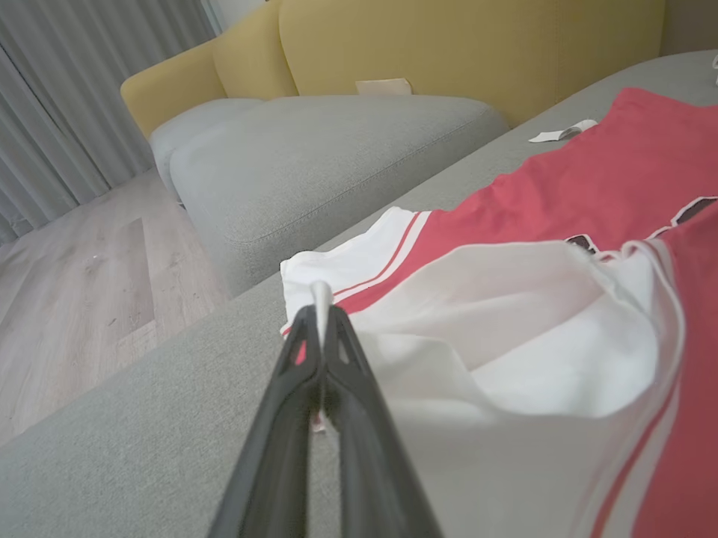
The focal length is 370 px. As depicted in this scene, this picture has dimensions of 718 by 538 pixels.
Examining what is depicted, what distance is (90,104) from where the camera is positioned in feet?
9.081

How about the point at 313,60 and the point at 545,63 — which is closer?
the point at 545,63

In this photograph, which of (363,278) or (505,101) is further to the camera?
(505,101)

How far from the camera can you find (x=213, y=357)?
274 millimetres

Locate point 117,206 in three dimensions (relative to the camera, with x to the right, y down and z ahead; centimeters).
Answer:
(-170.6, -44.8, 242.3)

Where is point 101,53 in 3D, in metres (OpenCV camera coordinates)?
(-2.035, -1.724, 2.694)

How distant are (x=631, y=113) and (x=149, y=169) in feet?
11.795

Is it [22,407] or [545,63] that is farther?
[22,407]

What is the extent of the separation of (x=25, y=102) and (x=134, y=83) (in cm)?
116.4

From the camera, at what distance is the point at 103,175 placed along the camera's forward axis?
2.992 metres

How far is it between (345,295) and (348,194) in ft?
1.076

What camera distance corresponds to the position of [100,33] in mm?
2647

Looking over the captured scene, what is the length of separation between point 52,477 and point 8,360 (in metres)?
1.414

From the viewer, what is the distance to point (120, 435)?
0.769ft

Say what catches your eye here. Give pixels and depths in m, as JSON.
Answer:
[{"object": "pale label", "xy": [383, 85], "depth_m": 0.989}, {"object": "yellow cushion", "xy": [477, 45], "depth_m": 0.704}]

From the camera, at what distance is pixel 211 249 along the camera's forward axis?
653 millimetres

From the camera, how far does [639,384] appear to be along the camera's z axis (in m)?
0.153

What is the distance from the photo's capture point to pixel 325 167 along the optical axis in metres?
0.607
